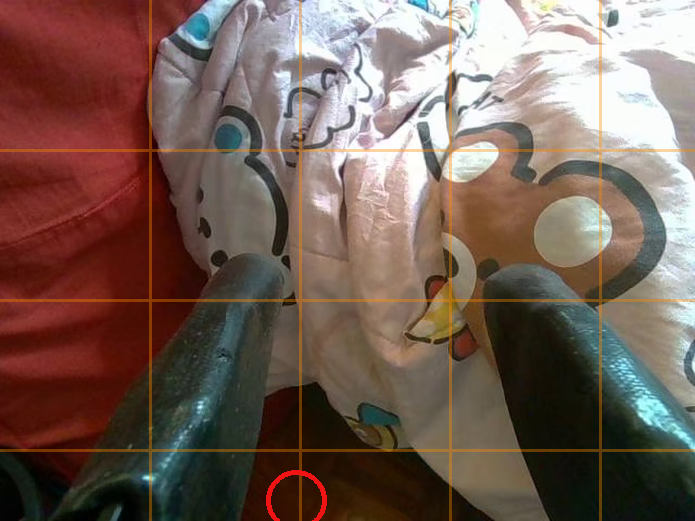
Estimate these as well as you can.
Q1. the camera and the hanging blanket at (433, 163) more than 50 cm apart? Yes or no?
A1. No.

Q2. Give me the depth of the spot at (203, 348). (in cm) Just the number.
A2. 6.3

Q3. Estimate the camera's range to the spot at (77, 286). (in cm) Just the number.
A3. 38.8

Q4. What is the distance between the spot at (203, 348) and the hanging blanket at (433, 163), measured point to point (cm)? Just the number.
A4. 31.5

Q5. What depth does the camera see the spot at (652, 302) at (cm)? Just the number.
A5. 21.9

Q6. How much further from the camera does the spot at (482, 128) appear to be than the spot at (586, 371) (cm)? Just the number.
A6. 27.8

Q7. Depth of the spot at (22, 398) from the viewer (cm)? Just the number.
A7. 39.2

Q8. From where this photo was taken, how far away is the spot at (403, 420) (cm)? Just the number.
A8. 35.5

